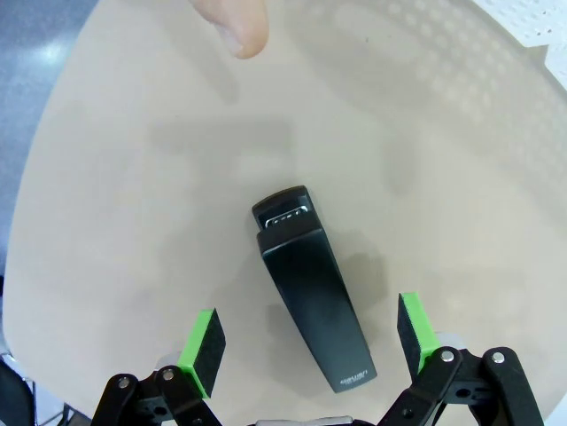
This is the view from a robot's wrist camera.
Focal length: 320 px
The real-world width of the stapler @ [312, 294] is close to 0.026 m.
